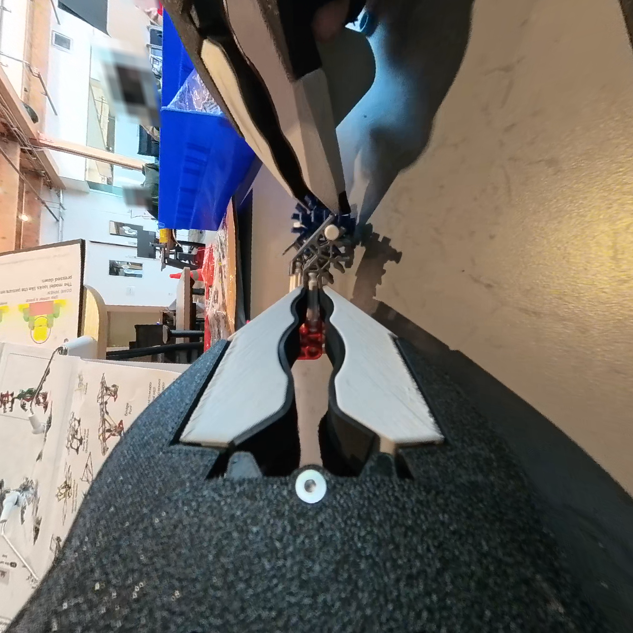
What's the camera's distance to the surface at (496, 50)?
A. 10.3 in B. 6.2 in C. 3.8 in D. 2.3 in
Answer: C. 3.8 in
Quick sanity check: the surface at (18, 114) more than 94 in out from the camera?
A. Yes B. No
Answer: A. Yes
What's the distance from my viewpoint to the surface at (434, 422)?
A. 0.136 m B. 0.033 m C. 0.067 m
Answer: C. 0.067 m
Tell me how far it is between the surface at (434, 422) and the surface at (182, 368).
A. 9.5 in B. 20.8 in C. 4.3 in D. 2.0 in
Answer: A. 9.5 in
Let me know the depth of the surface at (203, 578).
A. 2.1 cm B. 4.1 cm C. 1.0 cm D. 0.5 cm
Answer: B. 4.1 cm
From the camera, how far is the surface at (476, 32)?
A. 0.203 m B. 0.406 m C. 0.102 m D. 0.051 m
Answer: C. 0.102 m
